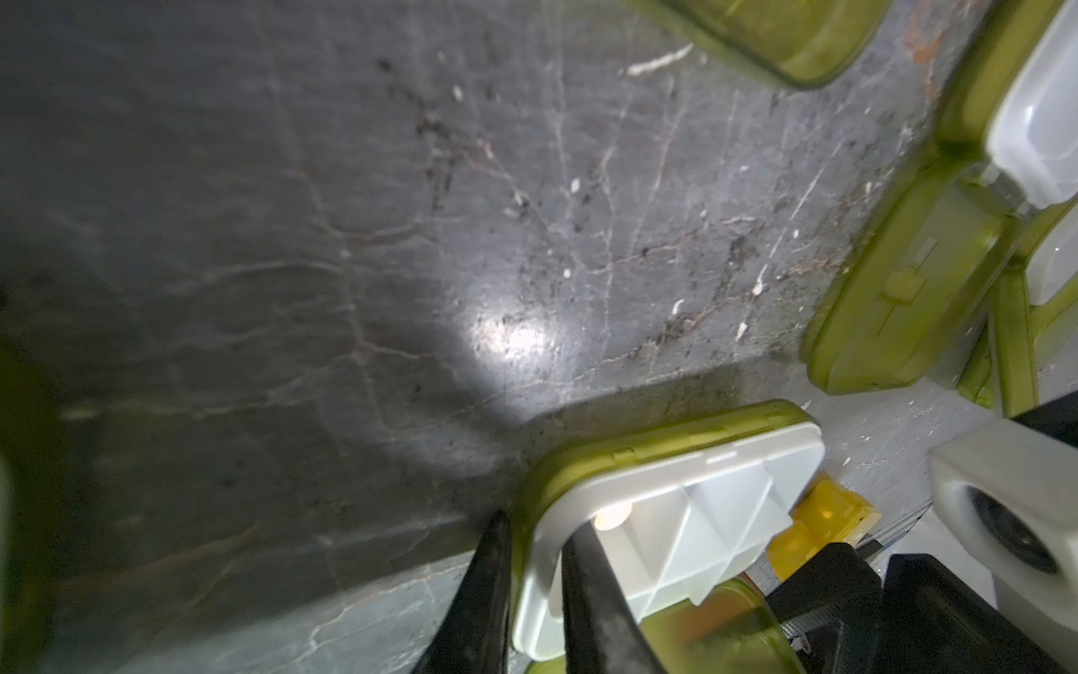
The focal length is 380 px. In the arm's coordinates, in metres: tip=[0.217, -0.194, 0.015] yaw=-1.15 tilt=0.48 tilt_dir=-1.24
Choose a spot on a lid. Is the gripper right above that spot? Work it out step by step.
Lid: at (686, 492)
Where the gripper would land: (537, 535)
Error right in the image ≈ 0.035 m
Error up in the image ≈ 0.010 m
Image right, in the arm's axes = (cos(yaw), sin(yaw)) = (cos(-1.15), sin(-1.15)) = (0.408, -0.913)
Image up, in the arm's axes = (-sin(yaw), cos(yaw)) = (0.913, 0.408)
Move = error right × image right + error up × image up = 0.035 × (0.408, -0.913) + 0.010 × (0.913, 0.408) = (0.023, -0.028) m
New position = tip + move = (0.217, -0.194) + (0.023, -0.028) = (0.240, -0.222) m
Length of the move = √(0.023² + (-0.028)²) = 0.036 m
Lined up (within 0.02 m)? 0.036 ≥ 0.02, so no
